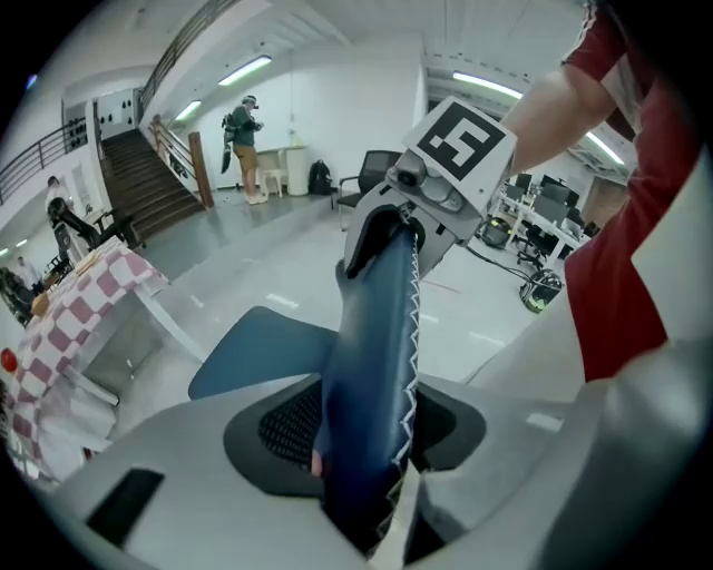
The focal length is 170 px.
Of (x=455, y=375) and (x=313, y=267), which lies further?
(x=313, y=267)

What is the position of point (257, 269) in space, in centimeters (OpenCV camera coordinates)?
(-88.6, -19.5, 142.6)

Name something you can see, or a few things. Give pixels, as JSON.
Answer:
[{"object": "blue backrest", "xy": [373, 369]}]

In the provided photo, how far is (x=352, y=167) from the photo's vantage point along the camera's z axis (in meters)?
2.163

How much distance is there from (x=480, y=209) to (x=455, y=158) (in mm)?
44

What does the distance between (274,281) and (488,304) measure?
6.010 ft

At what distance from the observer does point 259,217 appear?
5.470ft

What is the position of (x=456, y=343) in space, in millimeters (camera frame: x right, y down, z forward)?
(660, 339, 957)

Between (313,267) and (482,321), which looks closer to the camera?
(482,321)

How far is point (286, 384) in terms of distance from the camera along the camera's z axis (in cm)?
8.4

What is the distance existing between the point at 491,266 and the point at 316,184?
8.799 ft

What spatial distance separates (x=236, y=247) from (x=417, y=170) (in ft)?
5.470

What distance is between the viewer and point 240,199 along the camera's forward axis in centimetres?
229.0

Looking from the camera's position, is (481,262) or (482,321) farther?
(481,262)

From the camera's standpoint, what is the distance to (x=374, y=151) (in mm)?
1627

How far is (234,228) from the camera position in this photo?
4.830ft

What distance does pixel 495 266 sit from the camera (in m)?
1.658

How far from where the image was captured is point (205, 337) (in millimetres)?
888
